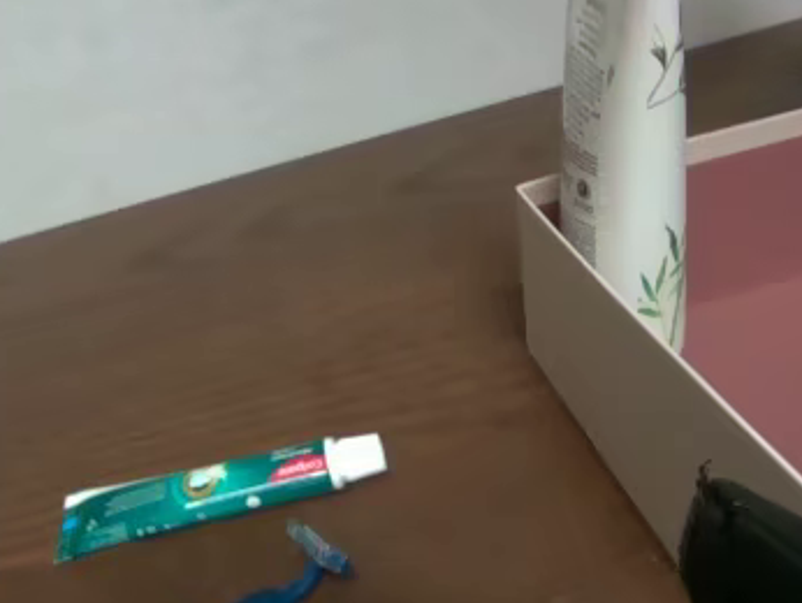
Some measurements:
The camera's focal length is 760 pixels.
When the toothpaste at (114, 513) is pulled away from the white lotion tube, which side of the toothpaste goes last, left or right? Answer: right
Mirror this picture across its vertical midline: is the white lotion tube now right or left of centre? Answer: left
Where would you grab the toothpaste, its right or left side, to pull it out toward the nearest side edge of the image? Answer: left
